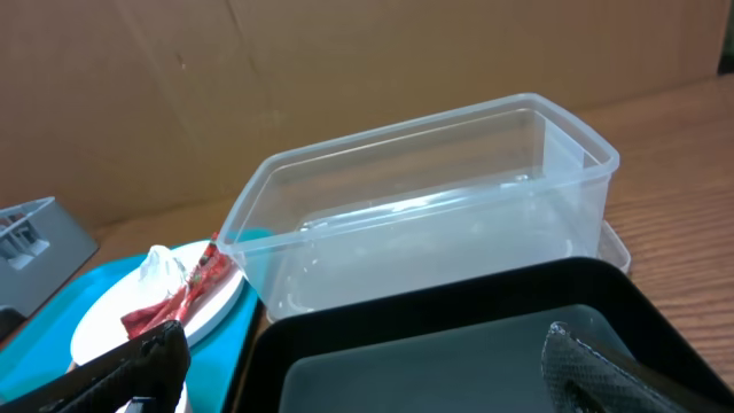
From the fingertips, how far forward (along the gripper axis) is the plate at <100, 334>? Use a full sentence. Answer: Measured along the approach axis, the fingertips are short of the plate at <100, 334> by 224 mm.
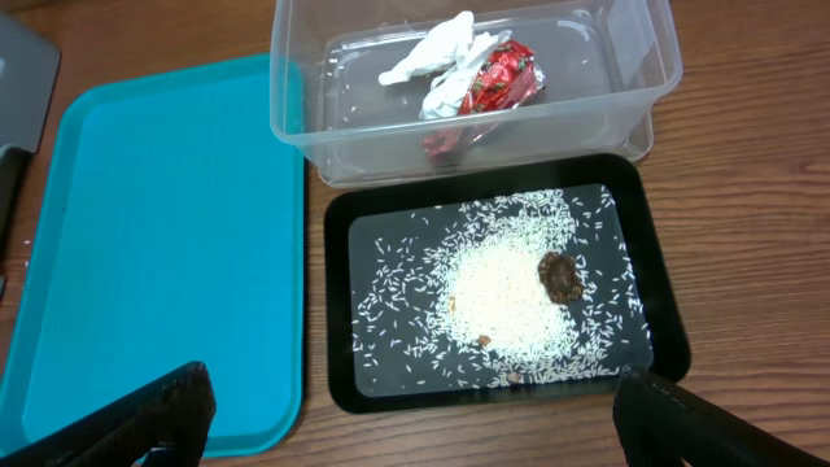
From the fingertips, how far forward (along the gripper axis) is the white tissue at <445, 44>? Use a full sentence. Answer: Measured along the approach axis, the fingertips are short of the white tissue at <445, 44> by 382 mm.
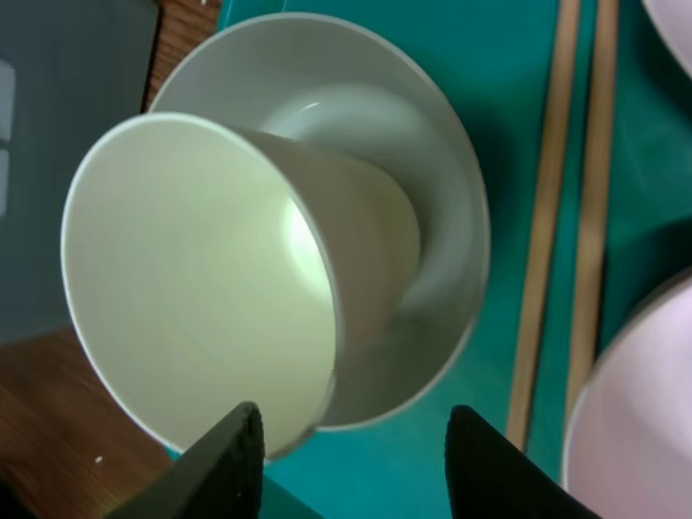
From the fingertips, how far forward (along the gripper axis) is the plate at <296, 77>? Use a full sentence. Answer: Measured along the approach axis, the fingertips are short of the plate at <296, 77> by 92 mm.
